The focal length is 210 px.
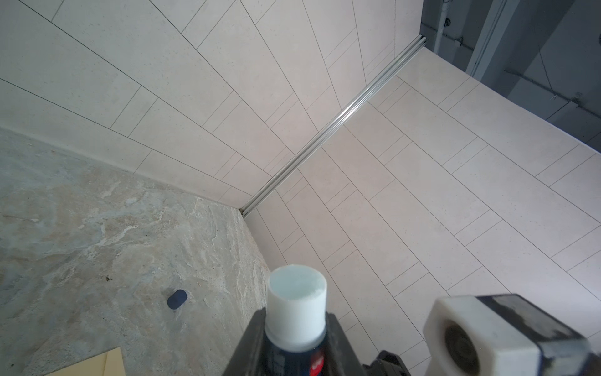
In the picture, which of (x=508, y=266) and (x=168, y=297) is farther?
(x=508, y=266)

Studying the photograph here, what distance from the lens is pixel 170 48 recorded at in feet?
1.431

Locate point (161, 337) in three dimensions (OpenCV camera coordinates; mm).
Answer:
(-217, 216, 354)

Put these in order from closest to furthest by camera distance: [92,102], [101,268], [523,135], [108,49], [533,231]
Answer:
[101,268] < [108,49] < [92,102] < [533,231] < [523,135]

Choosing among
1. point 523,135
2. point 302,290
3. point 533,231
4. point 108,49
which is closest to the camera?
point 302,290

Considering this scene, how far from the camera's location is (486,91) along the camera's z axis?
2.235ft

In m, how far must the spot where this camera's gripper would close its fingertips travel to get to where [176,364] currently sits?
0.373

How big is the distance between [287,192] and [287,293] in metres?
0.834

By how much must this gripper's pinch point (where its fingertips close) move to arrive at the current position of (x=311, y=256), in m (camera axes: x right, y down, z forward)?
(0.080, 0.153, 0.709)

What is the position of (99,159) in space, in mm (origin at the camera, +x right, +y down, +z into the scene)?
(-459, -92, 503)

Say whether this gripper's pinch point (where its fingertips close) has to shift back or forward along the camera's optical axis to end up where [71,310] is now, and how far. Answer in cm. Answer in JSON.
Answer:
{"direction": "forward", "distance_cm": 19.2}

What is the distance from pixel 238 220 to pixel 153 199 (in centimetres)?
33.5

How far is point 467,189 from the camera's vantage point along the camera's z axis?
2.126ft

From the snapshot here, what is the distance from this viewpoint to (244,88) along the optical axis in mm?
580

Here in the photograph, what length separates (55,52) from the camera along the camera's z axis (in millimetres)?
356

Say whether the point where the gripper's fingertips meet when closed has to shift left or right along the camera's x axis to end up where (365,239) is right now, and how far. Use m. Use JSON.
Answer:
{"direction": "right", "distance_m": 0.265}

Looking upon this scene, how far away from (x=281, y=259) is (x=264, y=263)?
0.087 m

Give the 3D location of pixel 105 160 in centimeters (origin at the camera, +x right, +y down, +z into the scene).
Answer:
(-45.2, -9.2, 51.2)

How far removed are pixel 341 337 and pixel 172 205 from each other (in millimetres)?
625

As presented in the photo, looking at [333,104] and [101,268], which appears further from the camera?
[333,104]

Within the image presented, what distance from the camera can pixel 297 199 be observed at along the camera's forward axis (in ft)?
2.890

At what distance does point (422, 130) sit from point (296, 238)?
1.931ft

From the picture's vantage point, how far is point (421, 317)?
0.626 metres

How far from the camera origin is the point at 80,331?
280 millimetres

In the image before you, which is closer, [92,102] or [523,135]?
[92,102]

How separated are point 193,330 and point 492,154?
91.6 centimetres

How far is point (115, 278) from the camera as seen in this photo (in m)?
0.356
